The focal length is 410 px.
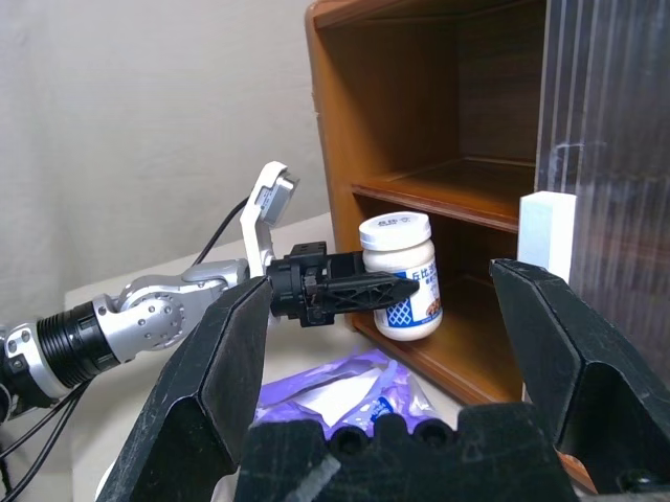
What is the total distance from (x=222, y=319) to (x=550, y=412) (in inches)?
2.60

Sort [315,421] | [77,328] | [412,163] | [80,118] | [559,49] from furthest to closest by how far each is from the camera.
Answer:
1. [80,118]
2. [412,163]
3. [77,328]
4. [559,49]
5. [315,421]

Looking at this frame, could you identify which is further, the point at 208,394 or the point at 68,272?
the point at 68,272

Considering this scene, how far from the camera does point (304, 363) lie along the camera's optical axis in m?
0.376

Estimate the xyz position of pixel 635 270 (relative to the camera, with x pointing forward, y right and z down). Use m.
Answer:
(0.203, 0.154, 0.010)

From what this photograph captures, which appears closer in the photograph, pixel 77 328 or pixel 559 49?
pixel 559 49

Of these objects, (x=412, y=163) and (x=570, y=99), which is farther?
(x=412, y=163)

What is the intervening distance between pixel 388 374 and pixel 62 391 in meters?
0.235

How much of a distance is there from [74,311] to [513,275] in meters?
0.307

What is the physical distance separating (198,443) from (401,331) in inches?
10.58

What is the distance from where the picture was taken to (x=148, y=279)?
12.04 inches

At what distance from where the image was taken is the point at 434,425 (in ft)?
0.202

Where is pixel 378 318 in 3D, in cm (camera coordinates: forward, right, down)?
(33.2, 3.9, 5.5)

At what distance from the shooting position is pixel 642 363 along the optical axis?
0.065 metres

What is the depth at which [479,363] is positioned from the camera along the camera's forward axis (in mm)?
339

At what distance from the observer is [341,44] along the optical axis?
1.119ft

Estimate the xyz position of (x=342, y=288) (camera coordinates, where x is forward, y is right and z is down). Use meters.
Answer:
(0.299, 0.009, 0.027)

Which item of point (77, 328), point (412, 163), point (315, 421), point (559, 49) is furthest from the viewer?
point (412, 163)

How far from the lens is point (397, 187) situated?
34.7cm

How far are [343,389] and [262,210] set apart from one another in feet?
0.472

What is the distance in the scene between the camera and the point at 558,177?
20.0cm

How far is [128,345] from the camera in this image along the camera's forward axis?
0.295 m
